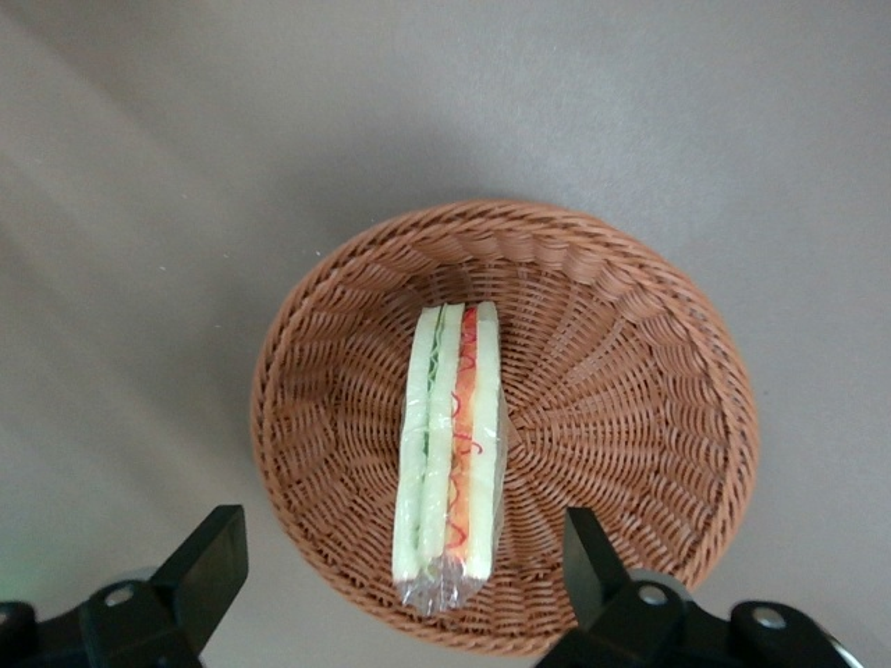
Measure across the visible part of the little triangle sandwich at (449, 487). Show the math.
Actual span ≈ 16.1 cm
Endpoints: (441, 611), (463, 304)
Span in the image = √((463 - 441)² + (611 - 304)²) = 308 px
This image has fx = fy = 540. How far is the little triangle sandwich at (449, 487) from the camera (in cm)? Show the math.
Depth = focal length × actual span / span in the image = 540 × 16.1 / 308 = 28.2 cm
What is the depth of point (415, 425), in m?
0.286
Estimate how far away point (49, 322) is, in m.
0.392
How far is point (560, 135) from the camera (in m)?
0.308
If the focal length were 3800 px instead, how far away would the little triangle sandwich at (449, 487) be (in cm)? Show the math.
Depth = focal length × actual span / span in the image = 3800 × 16.1 / 308 = 198.6 cm
